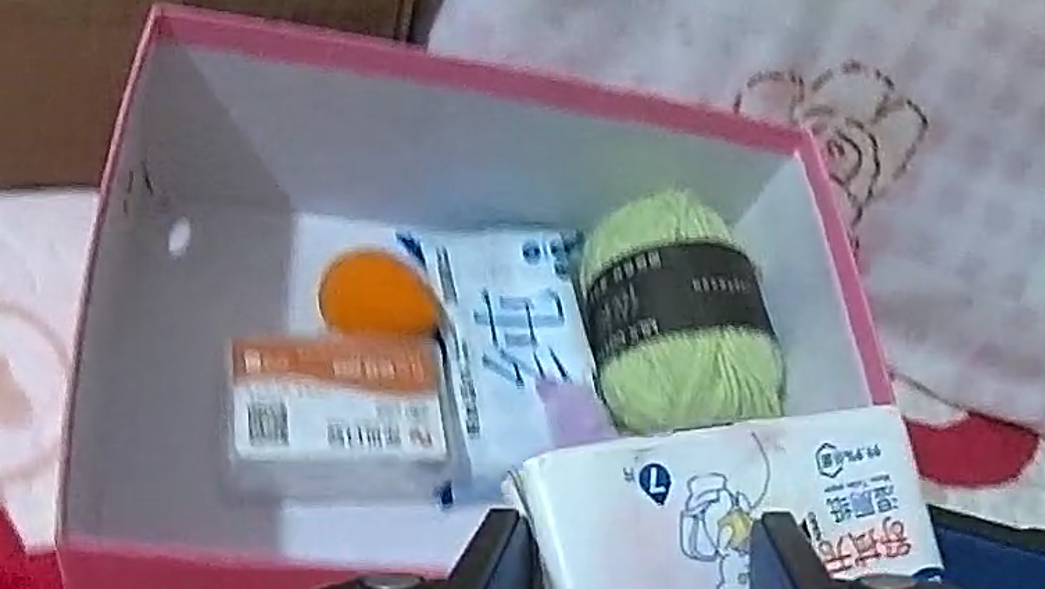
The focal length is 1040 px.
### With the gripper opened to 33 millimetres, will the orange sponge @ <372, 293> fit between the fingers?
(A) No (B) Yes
A

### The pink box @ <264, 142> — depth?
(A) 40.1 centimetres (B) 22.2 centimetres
A

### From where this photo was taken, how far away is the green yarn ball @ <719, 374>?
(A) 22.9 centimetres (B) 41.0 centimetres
B

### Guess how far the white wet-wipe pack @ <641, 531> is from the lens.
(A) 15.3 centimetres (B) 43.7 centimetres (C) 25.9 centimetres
A

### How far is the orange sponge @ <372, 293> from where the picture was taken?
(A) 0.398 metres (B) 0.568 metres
A

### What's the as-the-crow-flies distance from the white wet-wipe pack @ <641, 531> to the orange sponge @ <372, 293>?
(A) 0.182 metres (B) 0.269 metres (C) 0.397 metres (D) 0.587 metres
B

